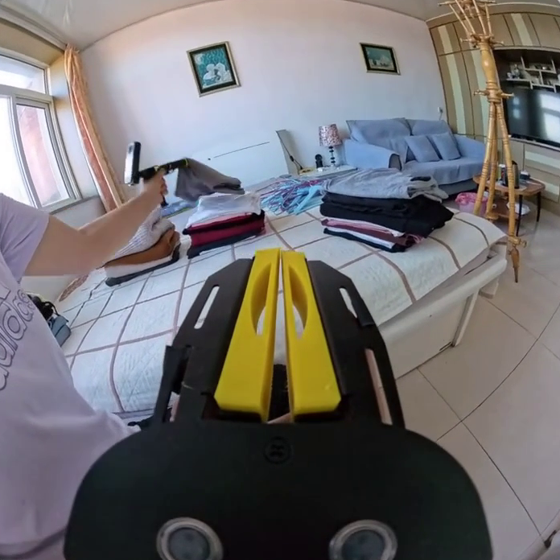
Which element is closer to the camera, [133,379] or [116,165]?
[133,379]

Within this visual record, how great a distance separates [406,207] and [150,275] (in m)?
0.902

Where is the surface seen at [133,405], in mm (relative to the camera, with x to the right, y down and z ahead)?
(-334, 281, 401)

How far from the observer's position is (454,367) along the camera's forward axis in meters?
0.747

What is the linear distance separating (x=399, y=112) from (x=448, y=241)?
3.000 metres

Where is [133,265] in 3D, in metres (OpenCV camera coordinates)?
(-0.604, -0.060, 0.817)

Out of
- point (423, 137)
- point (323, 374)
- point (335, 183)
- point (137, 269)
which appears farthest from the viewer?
point (423, 137)

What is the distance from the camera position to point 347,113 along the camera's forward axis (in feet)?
7.216

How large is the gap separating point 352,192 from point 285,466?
63.9 centimetres

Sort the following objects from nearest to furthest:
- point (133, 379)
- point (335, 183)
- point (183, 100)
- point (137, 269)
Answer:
1. point (133, 379)
2. point (335, 183)
3. point (137, 269)
4. point (183, 100)

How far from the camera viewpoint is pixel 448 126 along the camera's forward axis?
2333 mm

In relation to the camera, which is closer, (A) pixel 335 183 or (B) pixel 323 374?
(B) pixel 323 374

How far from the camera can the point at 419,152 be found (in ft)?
7.096

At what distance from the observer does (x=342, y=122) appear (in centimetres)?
223.4

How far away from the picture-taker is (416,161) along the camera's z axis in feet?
7.260

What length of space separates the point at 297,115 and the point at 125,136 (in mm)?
1865

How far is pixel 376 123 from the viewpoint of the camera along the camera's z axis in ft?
7.120

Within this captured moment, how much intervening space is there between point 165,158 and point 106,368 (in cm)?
231.0

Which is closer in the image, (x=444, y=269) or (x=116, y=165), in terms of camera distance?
(x=444, y=269)

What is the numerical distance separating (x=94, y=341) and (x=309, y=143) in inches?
103.55

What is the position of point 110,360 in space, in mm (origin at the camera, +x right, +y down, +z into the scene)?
(-413, 194, 438)

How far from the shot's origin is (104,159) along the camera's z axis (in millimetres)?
1614

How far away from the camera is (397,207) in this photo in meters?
0.482
